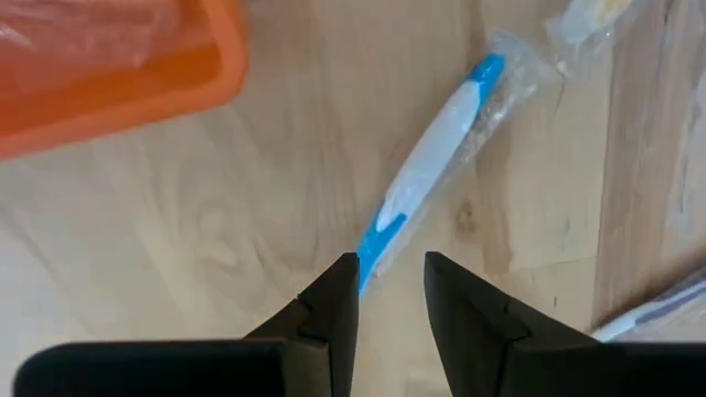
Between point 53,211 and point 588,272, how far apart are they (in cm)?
22.9

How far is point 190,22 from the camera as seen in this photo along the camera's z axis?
0.109m

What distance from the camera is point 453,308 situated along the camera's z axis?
0.266ft

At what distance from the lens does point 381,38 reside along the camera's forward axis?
115 mm

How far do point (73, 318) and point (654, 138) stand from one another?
0.263 m

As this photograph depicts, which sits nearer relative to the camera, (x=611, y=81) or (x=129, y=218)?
(x=611, y=81)

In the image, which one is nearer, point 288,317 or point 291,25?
point 288,317

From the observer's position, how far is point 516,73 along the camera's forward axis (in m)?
0.119

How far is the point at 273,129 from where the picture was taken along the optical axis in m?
0.129

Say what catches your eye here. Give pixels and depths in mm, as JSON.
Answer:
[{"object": "orange bin", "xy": [120, 62], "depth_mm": 115}, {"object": "blue toothbrush", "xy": [428, 176], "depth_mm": 130}]

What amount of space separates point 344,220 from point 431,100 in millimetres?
57

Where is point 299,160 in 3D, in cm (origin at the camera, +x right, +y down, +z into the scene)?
(-2.1, -1.6, 13.4)

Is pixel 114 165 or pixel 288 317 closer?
pixel 288 317

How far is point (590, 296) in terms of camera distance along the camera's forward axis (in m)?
0.162

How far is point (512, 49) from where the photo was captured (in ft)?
0.378

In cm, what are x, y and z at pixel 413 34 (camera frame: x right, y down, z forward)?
(1.8, -5.4, 11.4)

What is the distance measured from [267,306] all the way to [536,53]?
149 millimetres

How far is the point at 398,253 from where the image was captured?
15.2cm
